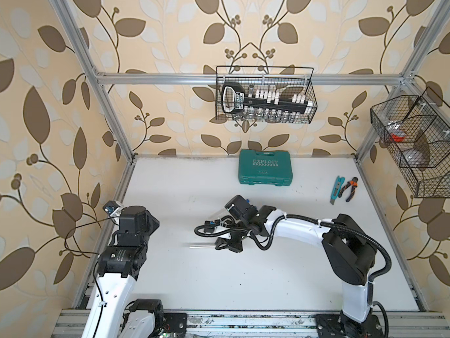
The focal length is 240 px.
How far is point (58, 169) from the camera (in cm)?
76.8
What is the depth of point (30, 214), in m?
0.664
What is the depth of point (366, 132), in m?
1.151
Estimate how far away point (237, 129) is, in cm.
114.1
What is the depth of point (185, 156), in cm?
124.7
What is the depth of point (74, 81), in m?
0.850
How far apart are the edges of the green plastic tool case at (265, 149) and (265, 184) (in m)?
0.212
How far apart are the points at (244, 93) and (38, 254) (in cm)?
80.0
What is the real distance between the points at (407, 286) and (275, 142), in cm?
76.8
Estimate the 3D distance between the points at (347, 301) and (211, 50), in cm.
89.3
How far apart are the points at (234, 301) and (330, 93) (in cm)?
87.7
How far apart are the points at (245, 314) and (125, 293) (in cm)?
45.0
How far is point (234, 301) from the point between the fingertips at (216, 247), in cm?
18.5
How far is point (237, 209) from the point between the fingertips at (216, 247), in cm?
21.2
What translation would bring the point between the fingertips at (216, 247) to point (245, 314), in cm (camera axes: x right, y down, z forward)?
9.8, 19.7, -7.2
